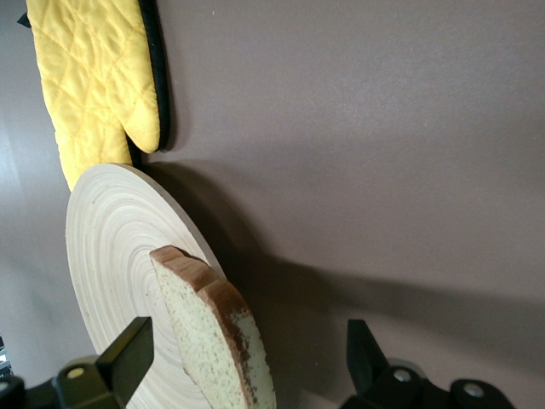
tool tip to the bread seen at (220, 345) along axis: 1.7 cm
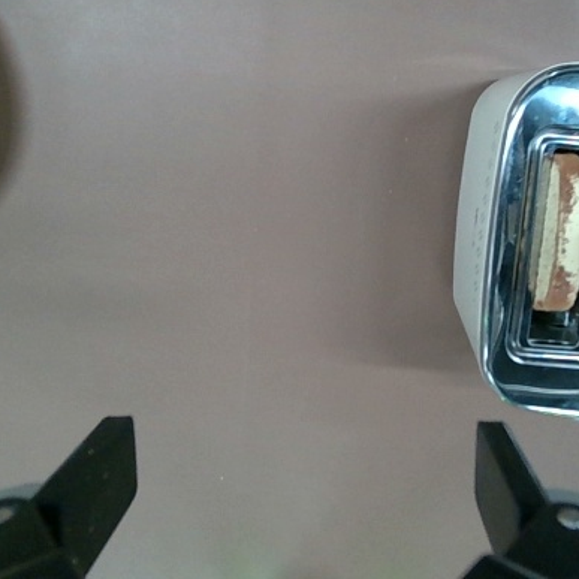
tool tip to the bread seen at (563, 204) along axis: 19.8 cm
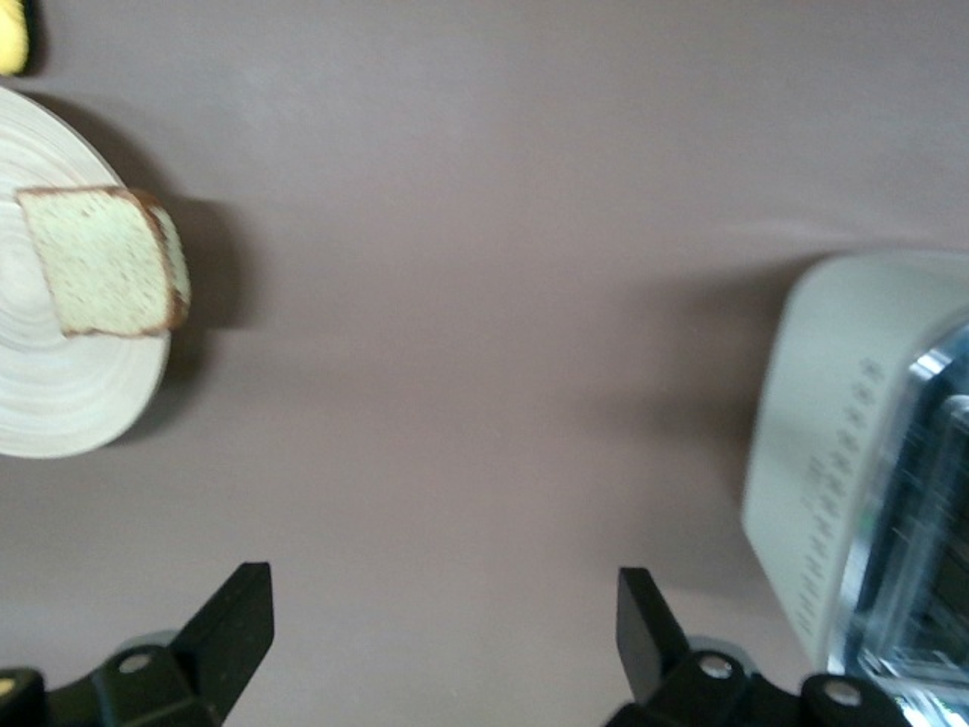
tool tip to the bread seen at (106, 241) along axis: 27.1 cm
